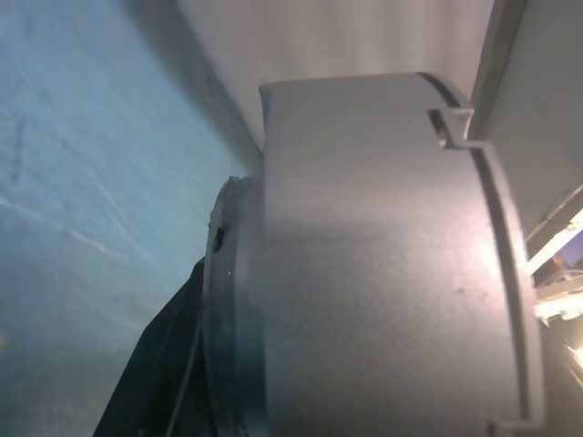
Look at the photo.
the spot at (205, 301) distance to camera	6.7 cm
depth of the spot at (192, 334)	6.8 cm
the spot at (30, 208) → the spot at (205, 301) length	10.7 cm
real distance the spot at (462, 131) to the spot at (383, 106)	1.5 cm
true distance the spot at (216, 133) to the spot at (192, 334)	38.5 cm
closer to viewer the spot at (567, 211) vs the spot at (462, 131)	The spot at (462, 131)
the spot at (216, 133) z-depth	42.6 cm
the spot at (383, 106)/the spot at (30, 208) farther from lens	The spot at (30, 208)
